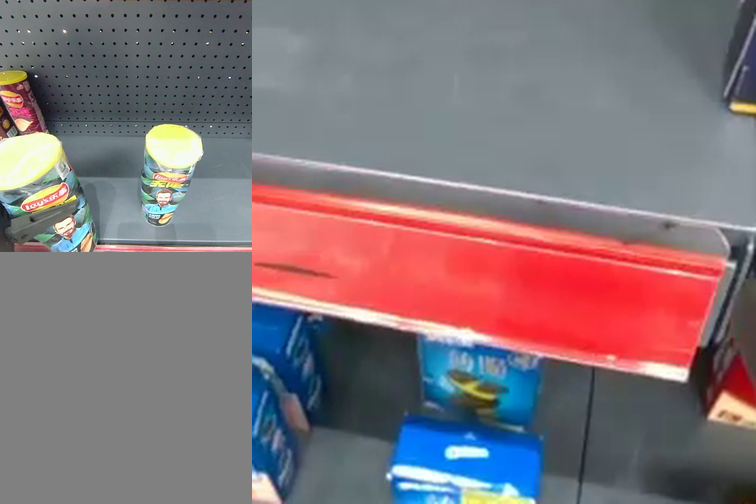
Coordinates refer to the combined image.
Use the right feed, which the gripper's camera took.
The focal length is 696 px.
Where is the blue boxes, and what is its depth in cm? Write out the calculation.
Location: (467, 481)
Edges: (392, 469), (535, 500)
Span in the image = √((535 - 392)² + (500 - 469)²) = 146 px
True span ≈ 10.1 cm
Distance from the camera = focal length × true span / span in the image = 696 × 10.1 / 146 = 48.1 cm
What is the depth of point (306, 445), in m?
0.635
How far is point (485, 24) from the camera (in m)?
0.261
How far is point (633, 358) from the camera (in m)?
0.225
